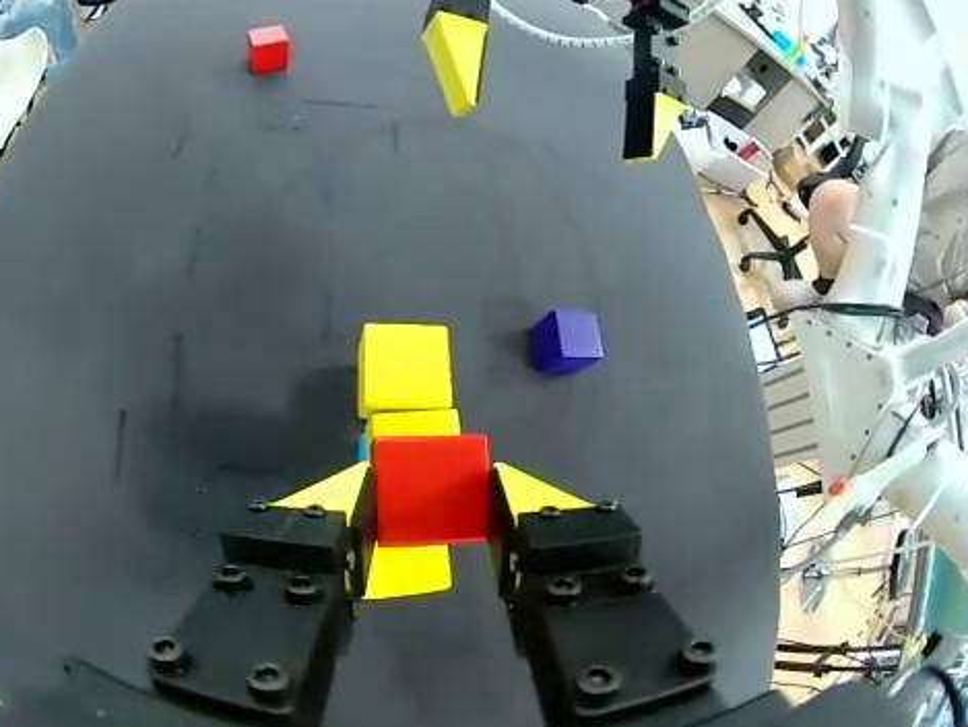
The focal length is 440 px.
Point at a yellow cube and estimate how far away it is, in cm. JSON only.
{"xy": [403, 368], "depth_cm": 15.1}
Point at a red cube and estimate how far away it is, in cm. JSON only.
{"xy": [271, 46], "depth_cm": 29.3}
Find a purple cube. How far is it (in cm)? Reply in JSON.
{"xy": [564, 337], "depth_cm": 24.4}
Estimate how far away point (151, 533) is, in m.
0.17
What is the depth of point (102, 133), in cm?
25.2
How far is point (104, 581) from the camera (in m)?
0.15
